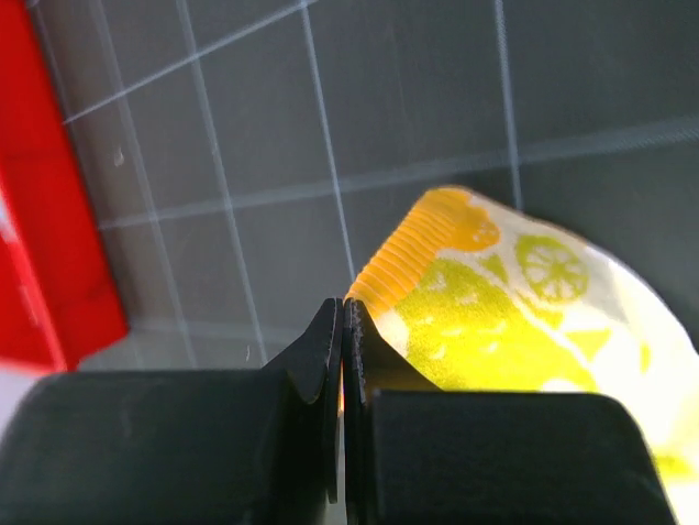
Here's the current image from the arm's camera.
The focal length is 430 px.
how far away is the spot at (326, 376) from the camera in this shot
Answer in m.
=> 0.083m
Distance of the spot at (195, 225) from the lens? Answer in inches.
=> 14.1in
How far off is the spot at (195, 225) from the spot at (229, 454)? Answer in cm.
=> 35.1cm
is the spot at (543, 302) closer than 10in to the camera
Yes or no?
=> yes
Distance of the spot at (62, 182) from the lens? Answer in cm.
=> 42.7cm
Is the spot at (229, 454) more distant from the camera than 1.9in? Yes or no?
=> no
